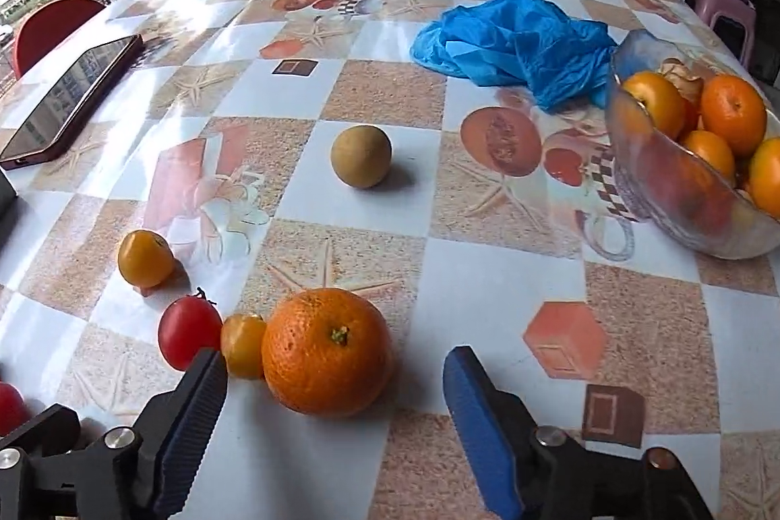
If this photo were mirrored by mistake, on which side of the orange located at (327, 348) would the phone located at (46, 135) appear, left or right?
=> right
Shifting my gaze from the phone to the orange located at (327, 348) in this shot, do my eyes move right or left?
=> right
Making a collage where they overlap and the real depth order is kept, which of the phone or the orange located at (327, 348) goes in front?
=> the orange
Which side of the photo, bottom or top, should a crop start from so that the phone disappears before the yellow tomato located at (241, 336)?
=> top
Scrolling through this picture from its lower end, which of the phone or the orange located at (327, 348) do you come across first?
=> the orange
